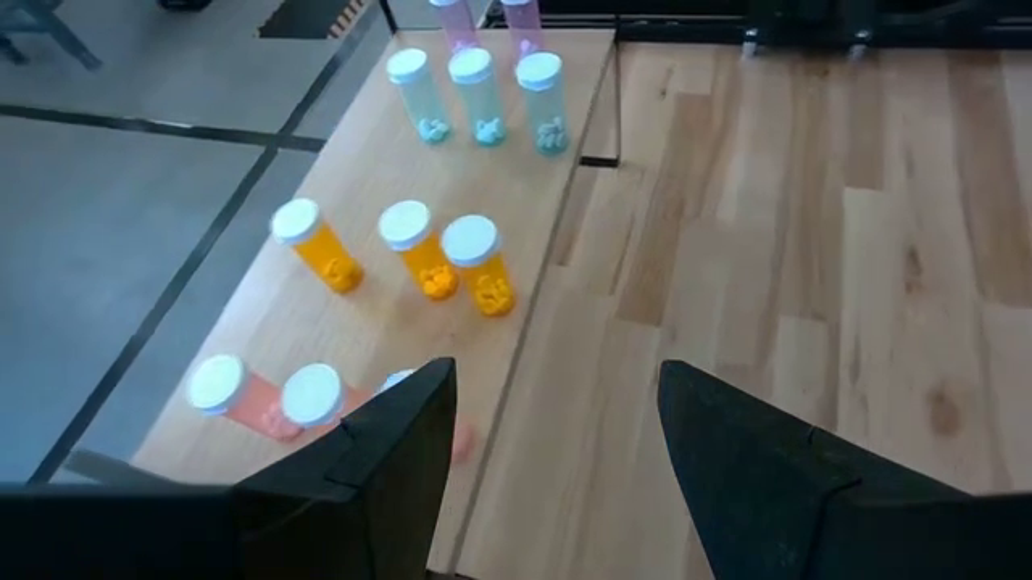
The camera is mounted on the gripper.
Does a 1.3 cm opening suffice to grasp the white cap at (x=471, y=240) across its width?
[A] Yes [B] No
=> B
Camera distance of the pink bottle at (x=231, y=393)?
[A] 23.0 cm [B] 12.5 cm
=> A
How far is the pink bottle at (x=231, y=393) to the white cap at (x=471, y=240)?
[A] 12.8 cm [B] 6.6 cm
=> A
